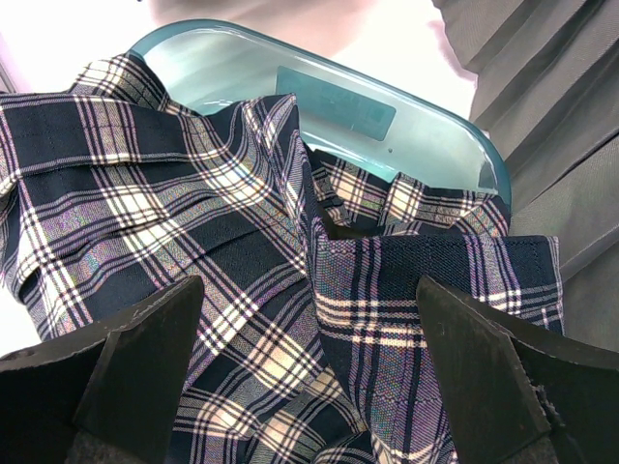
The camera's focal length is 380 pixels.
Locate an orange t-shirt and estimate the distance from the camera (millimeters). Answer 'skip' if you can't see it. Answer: skip
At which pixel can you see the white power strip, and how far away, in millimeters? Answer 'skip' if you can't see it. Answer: skip
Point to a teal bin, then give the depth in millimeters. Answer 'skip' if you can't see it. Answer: (387, 106), 369 millimetres
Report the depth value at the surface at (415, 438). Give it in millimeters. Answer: 160 millimetres.
